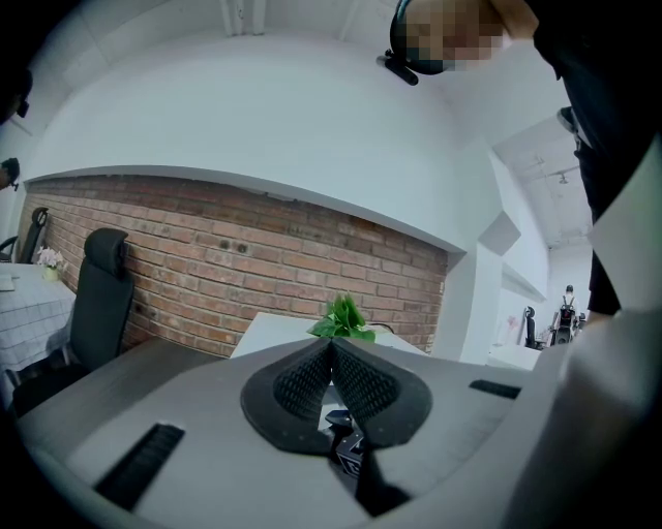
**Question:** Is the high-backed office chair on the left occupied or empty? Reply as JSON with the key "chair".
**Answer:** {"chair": "empty"}

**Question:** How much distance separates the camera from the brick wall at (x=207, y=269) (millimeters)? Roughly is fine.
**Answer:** 490 millimeters.

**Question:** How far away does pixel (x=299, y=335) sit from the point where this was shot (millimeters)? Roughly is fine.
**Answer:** 334 millimeters.

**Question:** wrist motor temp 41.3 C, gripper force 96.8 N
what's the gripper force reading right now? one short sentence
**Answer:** The gripper force is 96.8 N.

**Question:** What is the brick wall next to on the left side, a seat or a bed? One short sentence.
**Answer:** The brick wall is next to a seat.

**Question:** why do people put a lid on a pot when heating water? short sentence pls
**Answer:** A lid traps heat so the water boils faster.

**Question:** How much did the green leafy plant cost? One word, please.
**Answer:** Unknown

